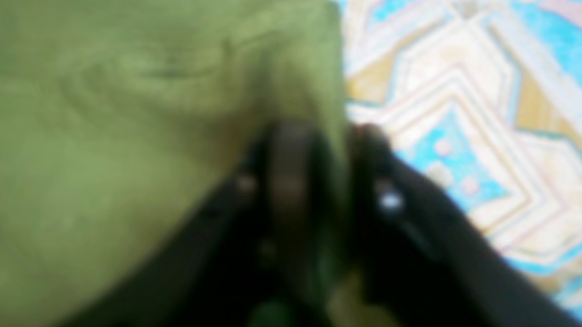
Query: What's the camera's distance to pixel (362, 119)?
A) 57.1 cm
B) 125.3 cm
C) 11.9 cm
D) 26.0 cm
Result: C
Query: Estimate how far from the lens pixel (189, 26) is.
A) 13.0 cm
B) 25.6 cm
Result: A
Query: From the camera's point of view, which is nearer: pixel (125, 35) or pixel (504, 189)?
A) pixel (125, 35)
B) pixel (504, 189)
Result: B
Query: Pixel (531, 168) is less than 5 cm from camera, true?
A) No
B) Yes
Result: A
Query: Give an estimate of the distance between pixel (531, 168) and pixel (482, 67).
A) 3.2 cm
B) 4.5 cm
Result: A
